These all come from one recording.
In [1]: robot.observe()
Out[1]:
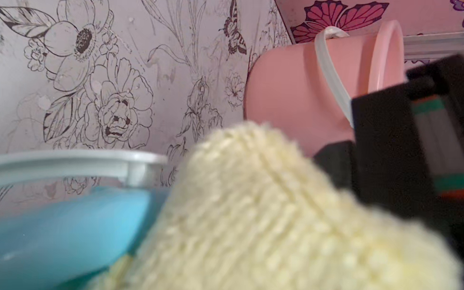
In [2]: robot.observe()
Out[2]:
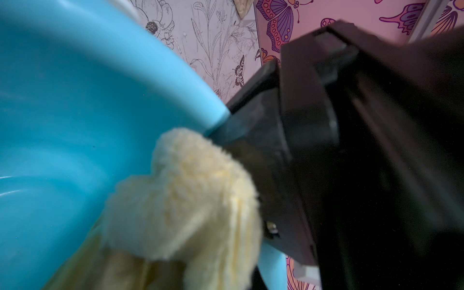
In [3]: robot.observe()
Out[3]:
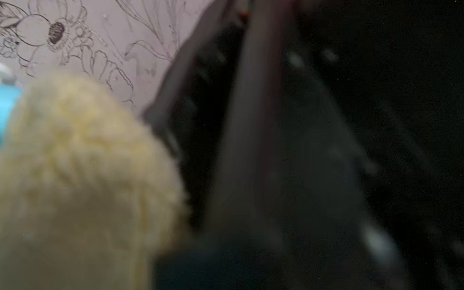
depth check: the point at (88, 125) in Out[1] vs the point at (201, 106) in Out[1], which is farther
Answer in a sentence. The more distant is the point at (201, 106) in Out[1].
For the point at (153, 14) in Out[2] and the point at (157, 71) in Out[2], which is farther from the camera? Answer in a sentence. My answer is the point at (153, 14) in Out[2].
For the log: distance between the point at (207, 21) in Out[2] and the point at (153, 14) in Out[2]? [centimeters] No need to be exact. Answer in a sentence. It's about 12 centimetres.
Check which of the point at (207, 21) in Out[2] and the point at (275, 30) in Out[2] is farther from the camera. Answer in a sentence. That's the point at (275, 30) in Out[2].
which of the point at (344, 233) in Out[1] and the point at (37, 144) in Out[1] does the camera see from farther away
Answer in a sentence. The more distant is the point at (37, 144) in Out[1].
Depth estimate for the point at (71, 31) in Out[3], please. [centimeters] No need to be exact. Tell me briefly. Close to 29 centimetres.
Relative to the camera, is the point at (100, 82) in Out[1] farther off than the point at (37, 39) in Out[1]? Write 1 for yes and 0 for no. 1
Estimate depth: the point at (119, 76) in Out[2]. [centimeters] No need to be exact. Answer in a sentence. Its depth is about 5 centimetres.
